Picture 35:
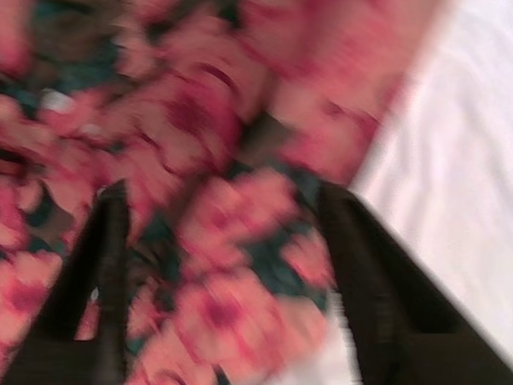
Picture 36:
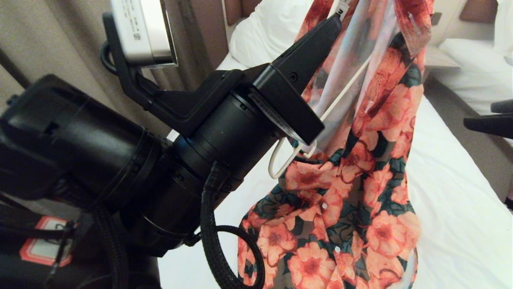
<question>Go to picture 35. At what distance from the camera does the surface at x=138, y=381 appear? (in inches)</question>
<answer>17.8</answer>
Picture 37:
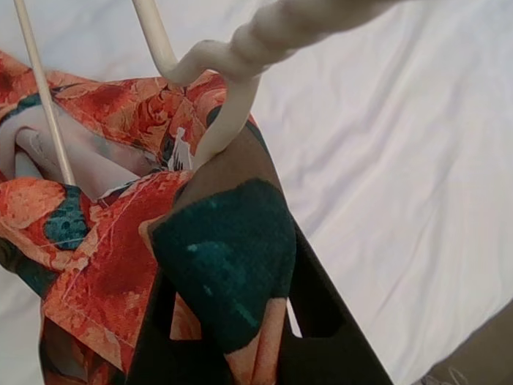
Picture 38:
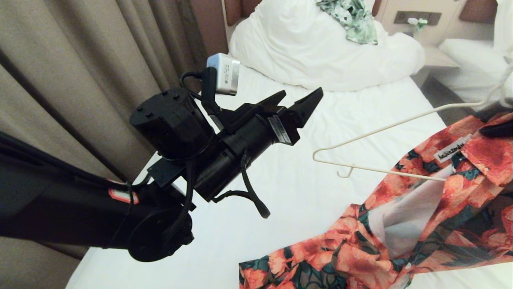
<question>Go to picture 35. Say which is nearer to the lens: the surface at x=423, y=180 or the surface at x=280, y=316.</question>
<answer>surface at x=280, y=316</answer>
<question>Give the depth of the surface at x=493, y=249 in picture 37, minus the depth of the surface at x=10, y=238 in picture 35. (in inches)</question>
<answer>6.0</answer>
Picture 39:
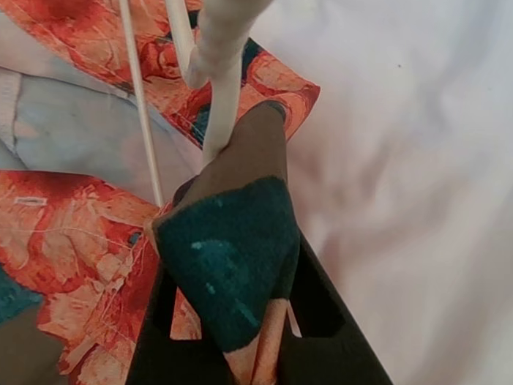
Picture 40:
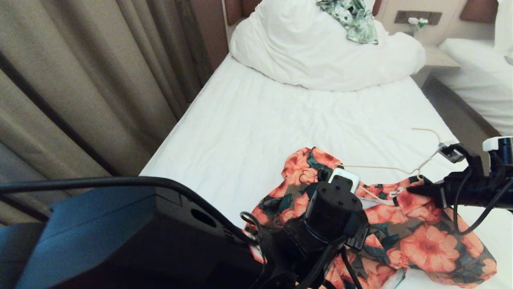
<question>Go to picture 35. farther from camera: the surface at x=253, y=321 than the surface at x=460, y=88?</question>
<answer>no</answer>
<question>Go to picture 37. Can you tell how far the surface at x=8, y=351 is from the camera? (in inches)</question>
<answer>16.6</answer>
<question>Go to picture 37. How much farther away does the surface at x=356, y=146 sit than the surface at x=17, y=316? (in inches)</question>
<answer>5.0</answer>
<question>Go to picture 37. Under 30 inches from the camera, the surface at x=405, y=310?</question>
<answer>yes</answer>
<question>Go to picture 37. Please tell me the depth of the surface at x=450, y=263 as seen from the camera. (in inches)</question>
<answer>23.4</answer>
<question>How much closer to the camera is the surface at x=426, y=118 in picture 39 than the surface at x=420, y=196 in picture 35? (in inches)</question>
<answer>14.7</answer>
